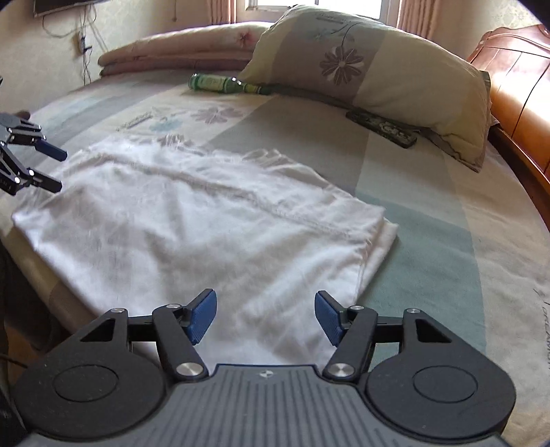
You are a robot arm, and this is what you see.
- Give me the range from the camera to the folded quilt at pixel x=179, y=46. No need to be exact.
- 83 cm
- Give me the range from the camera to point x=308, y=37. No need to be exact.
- 50 cm
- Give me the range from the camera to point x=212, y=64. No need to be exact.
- 86 cm
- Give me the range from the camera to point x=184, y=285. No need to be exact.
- 20 cm
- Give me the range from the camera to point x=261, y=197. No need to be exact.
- 27 cm
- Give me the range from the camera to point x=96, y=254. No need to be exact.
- 22 cm
